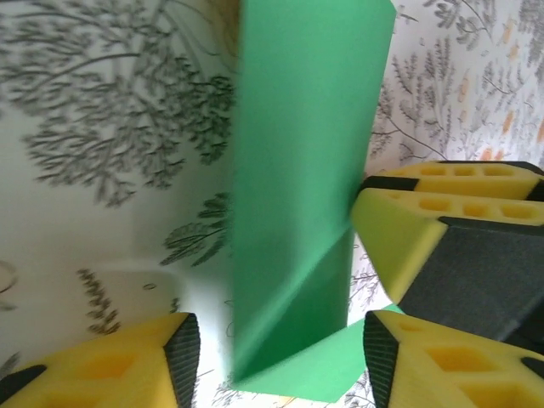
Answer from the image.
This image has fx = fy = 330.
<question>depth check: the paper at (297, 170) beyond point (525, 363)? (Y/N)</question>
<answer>Y</answer>
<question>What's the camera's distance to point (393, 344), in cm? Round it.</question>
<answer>7 centimeters</answer>
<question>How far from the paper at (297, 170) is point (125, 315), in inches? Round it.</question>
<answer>3 inches</answer>
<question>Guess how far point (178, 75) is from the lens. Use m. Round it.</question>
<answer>0.08 meters</answer>
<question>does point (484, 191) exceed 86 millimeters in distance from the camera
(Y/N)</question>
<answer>Y</answer>
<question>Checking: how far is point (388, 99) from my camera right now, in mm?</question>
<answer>144 millimeters</answer>
